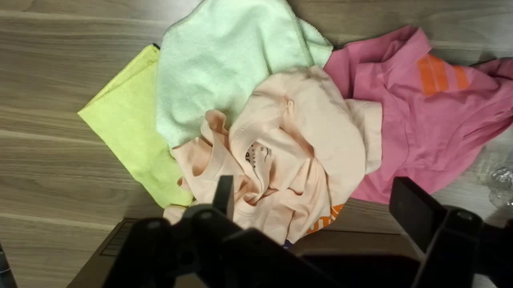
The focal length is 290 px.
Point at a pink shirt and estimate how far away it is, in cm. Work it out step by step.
Pixel: (421, 128)
Endpoints: (410, 26), (444, 186)
Size in the image = sqrt((444 - 410)^2 + (186 - 26)^2) = 164 px
Real size ≈ 21.5 cm
Depth = focal length * real size / size in the image = 290 * 21.5 / 164 = 38.0 cm
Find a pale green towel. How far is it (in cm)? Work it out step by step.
Pixel: (228, 72)
Endpoints: (155, 99), (294, 14)
Size in the image = sqrt((294 - 155)^2 + (99 - 14)^2) = 163 px
Real size ≈ 18.8 cm
Depth = focal length * real size / size in the image = 290 * 18.8 / 163 = 33.4 cm
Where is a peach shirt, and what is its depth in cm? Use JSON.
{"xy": [288, 164], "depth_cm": 35.8}
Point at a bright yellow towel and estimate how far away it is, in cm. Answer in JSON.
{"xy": [132, 136], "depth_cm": 42.2}
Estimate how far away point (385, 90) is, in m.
0.341
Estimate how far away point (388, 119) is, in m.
0.357
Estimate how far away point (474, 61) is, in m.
0.348
